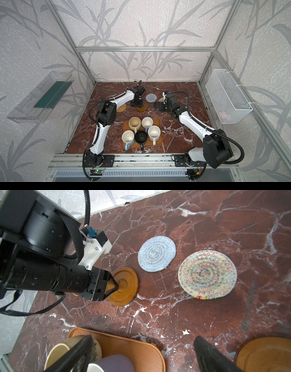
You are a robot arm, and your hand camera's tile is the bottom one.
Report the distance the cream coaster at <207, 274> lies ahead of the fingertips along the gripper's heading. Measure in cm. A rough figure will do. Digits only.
14
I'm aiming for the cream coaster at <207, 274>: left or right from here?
right
